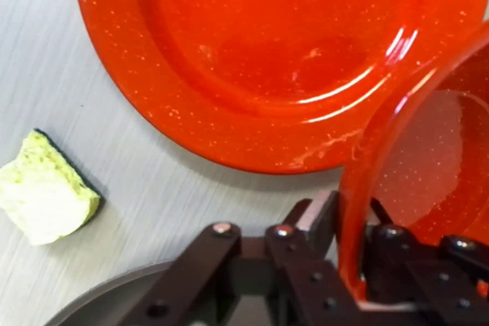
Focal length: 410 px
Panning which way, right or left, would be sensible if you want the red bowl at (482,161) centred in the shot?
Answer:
Right.
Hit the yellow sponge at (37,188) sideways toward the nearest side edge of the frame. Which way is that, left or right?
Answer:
Left.
